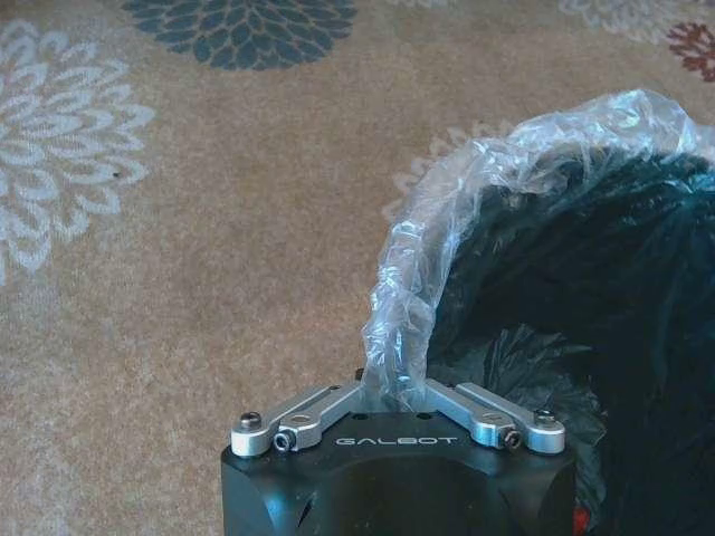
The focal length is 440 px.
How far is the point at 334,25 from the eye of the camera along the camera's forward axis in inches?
29.03

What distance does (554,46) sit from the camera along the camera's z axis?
81.5 centimetres

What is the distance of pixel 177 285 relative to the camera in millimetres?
486

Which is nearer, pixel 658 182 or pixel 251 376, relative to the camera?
pixel 658 182

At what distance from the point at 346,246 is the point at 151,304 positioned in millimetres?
231

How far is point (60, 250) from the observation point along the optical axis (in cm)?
48.1

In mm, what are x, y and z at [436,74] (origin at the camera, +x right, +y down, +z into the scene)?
(126, -330, 722)

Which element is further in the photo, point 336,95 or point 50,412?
point 336,95

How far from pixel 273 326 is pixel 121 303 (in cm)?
16.3

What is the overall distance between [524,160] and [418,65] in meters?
0.63

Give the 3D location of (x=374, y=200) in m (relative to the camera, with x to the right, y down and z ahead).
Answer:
(0.020, -0.098, 0.584)

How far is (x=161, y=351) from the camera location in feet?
1.48

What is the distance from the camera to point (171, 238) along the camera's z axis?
0.51m

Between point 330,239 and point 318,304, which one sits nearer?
point 318,304

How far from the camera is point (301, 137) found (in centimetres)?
61.2

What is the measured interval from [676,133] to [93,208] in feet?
1.81

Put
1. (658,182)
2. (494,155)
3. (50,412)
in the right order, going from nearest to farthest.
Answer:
(494,155), (658,182), (50,412)

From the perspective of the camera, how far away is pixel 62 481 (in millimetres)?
385

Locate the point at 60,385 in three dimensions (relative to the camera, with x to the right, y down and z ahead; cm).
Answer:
(-28.8, 10.8, 42.0)

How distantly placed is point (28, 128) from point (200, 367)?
0.39 metres

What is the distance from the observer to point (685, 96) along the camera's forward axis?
0.81 metres

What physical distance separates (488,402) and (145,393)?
0.38m

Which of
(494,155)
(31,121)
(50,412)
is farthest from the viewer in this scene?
(31,121)
